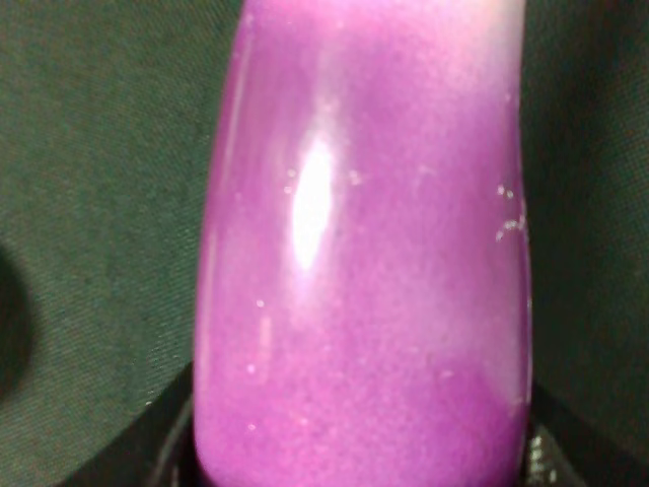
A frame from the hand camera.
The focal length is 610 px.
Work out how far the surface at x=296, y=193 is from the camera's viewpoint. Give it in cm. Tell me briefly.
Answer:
Somewhere near 6.9 cm.
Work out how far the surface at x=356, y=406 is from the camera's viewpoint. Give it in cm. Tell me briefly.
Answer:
Somewhere near 6.8 cm.
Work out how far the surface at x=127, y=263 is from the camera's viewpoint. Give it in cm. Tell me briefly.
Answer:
Somewhere near 23.1 cm.
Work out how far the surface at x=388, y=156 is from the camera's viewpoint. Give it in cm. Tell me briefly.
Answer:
Somewhere near 6.9 cm.
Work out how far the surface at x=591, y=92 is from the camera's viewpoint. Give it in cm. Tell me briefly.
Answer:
Somewhere near 20.4 cm.
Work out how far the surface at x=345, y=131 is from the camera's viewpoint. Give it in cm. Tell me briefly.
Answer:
Somewhere near 6.9 cm.
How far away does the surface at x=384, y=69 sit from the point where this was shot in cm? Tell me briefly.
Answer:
6.9 cm or so.
